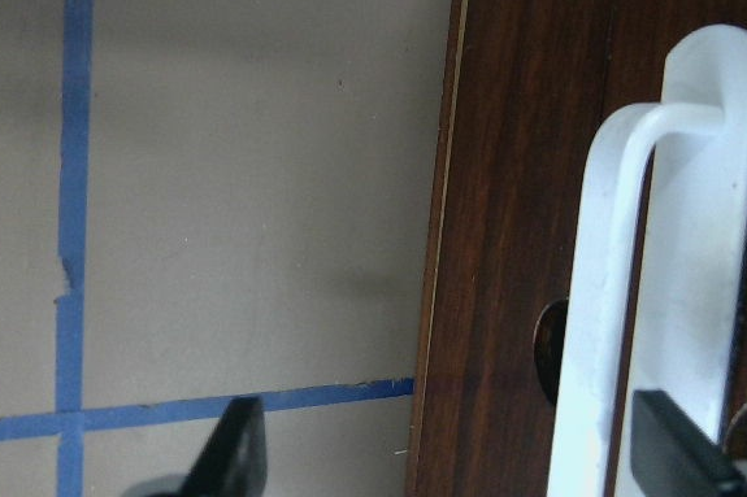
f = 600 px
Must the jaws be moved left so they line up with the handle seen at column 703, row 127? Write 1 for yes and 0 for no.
0
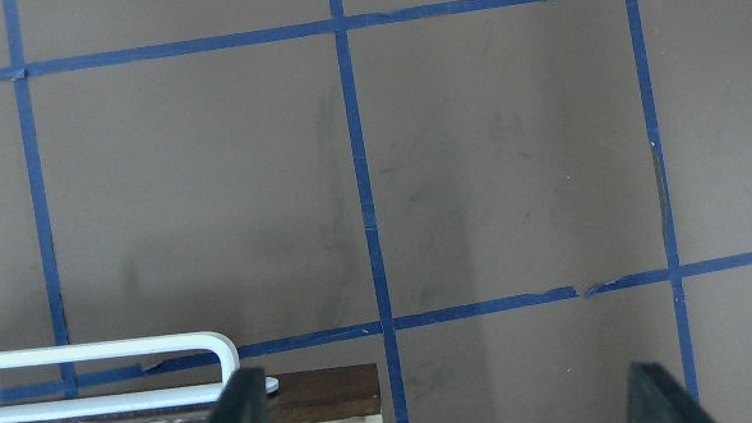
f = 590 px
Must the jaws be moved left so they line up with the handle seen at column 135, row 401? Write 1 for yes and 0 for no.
1
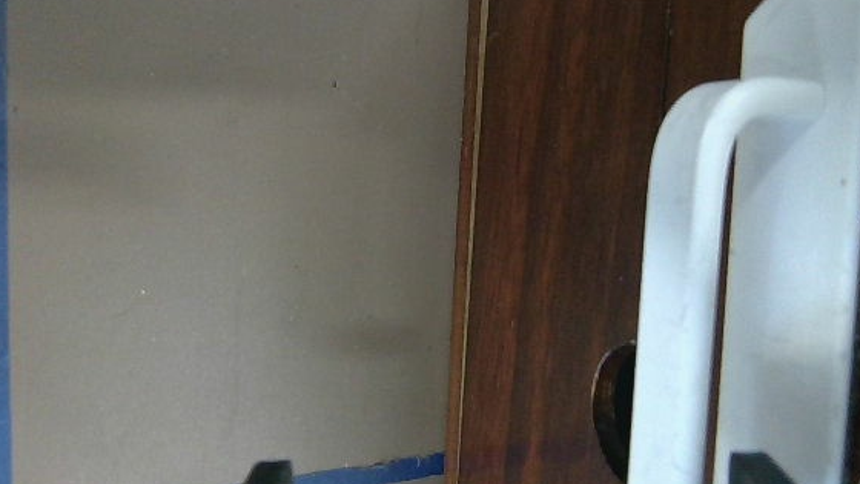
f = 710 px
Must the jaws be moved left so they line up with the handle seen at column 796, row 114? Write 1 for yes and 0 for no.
0
